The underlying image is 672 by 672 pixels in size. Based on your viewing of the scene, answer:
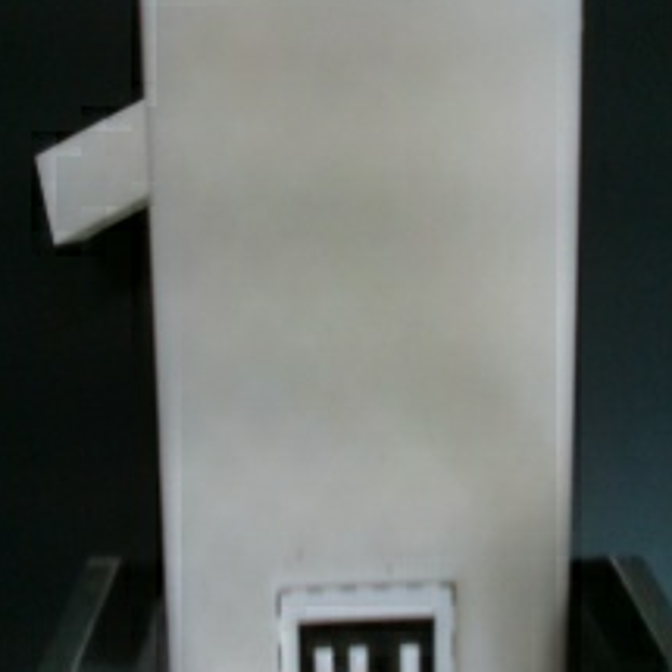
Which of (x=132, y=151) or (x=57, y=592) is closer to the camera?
(x=132, y=151)

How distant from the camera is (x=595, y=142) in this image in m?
0.234

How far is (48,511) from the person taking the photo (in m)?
0.233

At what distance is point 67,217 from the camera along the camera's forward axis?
19.4 cm

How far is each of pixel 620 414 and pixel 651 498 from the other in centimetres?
3.1

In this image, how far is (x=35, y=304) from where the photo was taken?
0.225m

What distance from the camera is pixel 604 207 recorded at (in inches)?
9.34

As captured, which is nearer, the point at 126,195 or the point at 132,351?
the point at 126,195

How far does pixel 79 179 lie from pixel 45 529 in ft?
0.333

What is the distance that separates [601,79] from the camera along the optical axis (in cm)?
23.2

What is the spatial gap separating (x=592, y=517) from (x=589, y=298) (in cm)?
6.3

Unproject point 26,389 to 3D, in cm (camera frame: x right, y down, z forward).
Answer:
(-14.2, 1.4, 22.8)

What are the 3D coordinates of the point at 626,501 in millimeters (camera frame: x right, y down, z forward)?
(146, 47, 250)

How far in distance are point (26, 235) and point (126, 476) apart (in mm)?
75

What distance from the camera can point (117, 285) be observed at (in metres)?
0.226

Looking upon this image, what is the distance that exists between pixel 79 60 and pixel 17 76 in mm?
27

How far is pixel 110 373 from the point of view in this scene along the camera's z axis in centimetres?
22.9

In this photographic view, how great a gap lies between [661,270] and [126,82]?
256 millimetres

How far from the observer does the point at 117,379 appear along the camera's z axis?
230 millimetres

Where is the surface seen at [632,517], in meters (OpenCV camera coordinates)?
(0.150, 0.052, 0.251)
